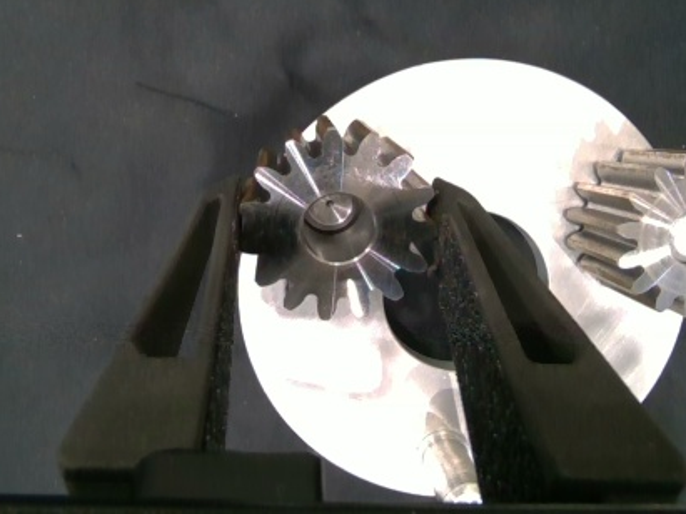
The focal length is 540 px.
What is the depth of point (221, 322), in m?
0.09
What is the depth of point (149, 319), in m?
0.08
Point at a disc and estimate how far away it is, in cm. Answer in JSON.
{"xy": [506, 129], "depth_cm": 15.5}
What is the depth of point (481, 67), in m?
0.15
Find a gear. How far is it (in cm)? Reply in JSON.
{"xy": [673, 232], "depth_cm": 13.2}
